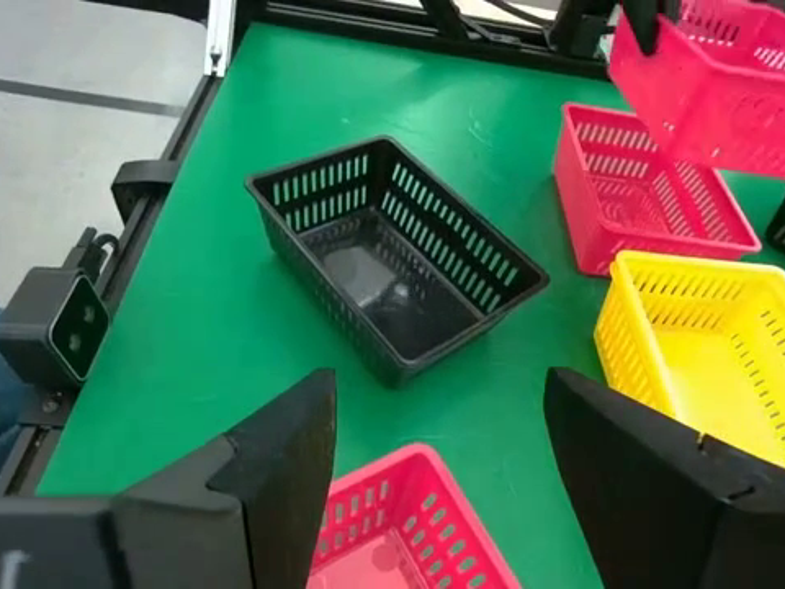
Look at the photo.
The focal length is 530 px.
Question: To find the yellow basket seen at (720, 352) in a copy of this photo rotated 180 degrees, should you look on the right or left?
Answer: left

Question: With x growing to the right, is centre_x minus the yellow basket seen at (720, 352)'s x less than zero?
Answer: yes

